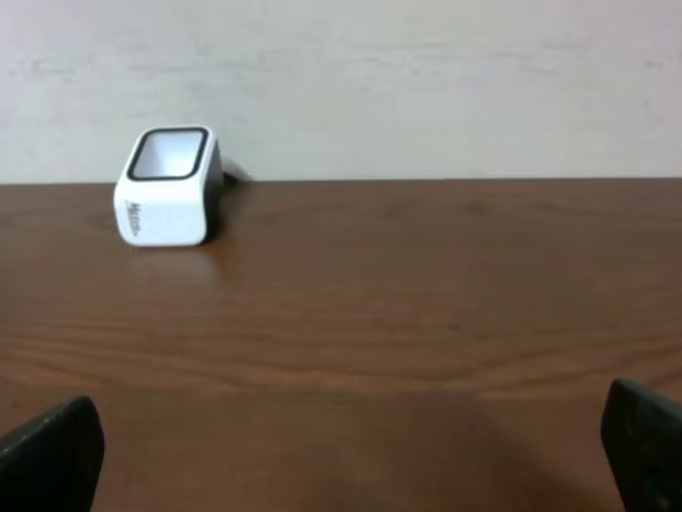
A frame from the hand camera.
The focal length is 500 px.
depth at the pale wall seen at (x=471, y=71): 53.9 cm.
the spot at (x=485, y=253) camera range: 45.5 cm.
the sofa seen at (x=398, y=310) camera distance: Sofa not found.
